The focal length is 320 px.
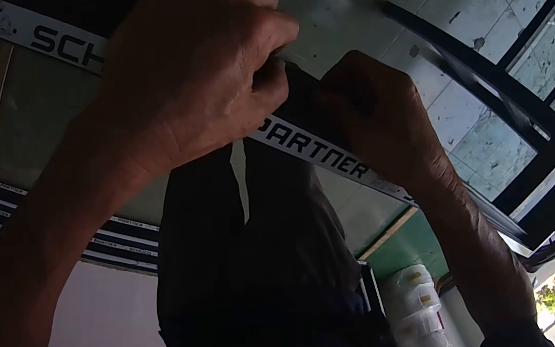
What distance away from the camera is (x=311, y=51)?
1.07m

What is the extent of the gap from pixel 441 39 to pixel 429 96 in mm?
515

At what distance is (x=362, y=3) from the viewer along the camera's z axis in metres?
0.98

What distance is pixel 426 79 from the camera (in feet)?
4.12

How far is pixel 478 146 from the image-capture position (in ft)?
5.46

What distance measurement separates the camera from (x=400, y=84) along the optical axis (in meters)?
0.22

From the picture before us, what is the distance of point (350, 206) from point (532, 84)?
56.81 inches

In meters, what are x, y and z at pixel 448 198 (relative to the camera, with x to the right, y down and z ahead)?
(0.134, 0.019, 0.224)

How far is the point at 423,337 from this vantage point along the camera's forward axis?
2.01 meters

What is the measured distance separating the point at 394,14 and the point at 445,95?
1.800ft

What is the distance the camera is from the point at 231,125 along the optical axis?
0.16 meters

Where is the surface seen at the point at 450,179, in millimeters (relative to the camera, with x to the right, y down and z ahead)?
(135, 5, 223)

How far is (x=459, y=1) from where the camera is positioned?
1.02 meters

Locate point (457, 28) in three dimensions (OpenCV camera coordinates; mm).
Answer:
(764, -631, 1107)

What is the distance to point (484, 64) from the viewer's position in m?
0.68
